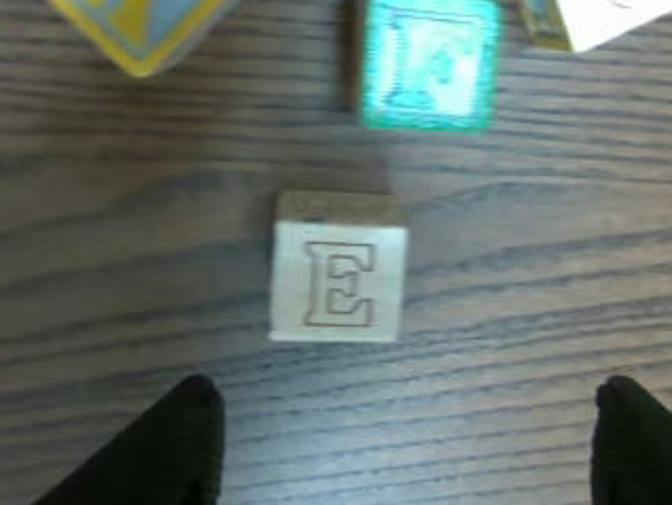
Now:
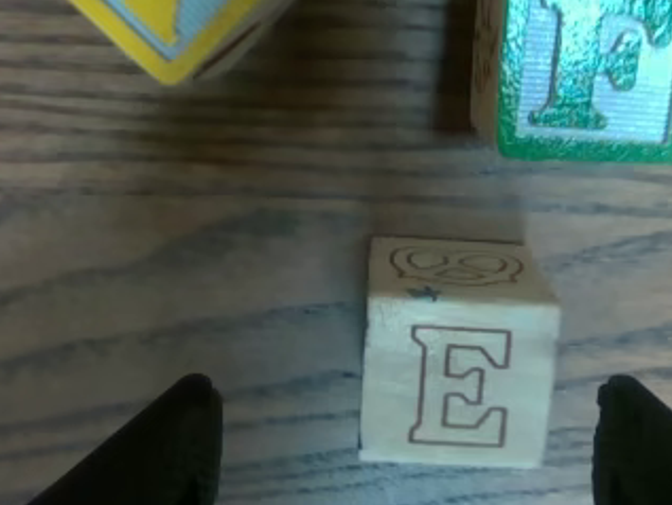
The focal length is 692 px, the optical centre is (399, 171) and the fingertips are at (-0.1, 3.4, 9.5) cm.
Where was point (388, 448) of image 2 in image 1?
[290, 330]
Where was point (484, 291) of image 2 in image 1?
[355, 218]
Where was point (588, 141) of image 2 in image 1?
[422, 116]
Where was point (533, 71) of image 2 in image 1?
[387, 70]
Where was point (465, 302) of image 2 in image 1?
[342, 225]
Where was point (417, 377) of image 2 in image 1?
[309, 278]
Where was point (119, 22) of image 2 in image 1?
[104, 33]
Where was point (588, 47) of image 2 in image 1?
[421, 55]
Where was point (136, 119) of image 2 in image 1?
[100, 102]
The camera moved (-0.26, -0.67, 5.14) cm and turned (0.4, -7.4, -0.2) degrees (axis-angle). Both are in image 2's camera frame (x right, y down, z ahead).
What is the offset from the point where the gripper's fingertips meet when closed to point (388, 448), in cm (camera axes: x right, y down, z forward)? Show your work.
Match in image 1: (290, 330)
Lens distortion: small
Without the rotation = (290, 330) rotated by (-0.4, 7.4, 0.2) degrees = (380, 333)
Shift in y = 333 − 448 = -115 px
Pixels from centre = 333 − 171 = 162 px
Depth = (focal length × move down − pixels from centre × move ahead) ÷ shift = (692 × (-0.67) − 162 × 5.14) ÷ (-115) = (-463.64 − 832.68) ÷ (-115) = -1296.32 ÷ (-115) = 11.3 cm
Right of the camera = (x − centre x) × depth ÷ focal length = (388 − 399) × 11.3 ÷ 692 = -0.2 cm
Down from the camera = (y − centre y) × depth ÷ focal length = (448 − 171) × 11.3 ÷ 692 = 4.5 cm
From the fingertips = (right, down, depth) − fingertips = (-0.2, 4.5, 11.3) − (-0.1, 3.4, 9.5) = (-0.1, 1.1, 1.8) cm
Between the fingers? no
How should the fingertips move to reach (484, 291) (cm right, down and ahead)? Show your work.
Match in image 1: (355, 218)
Lens distortion: small
Without the rotation = (355, 218) rotated by (-0.4, 7.4, 0.2) degrees = (444, 223)
Shift in y = 223 − 291 = -68 px
Pixels from centre = 223 − 171 = 52 px
Depth = (focal length × move down − pixels from centre × move ahead) ÷ shift = (692 × (-0.67) − 52 × 5.14) ÷ (-68) = (-463.64 − 267.28) ÷ (-68) = -730.92 ÷ (-68) = 10.7 cm
Right of the camera = (x − centre x) × depth ÷ focal length = (484 − 399) × 10.7 ÷ 692 = 1.3 cm
Down from the camera = (y − centre y) × depth ÷ focal length = (291 − 171) × 10.7 ÷ 692 = 1.9 cm
From the fingertips = (right, down, depth) − fingertips = (1.3, 1.9, 10.7) − (-0.1, 3.4, 9.5) = (1.4, -1.5, 1.2) cm
Between the fingers? no
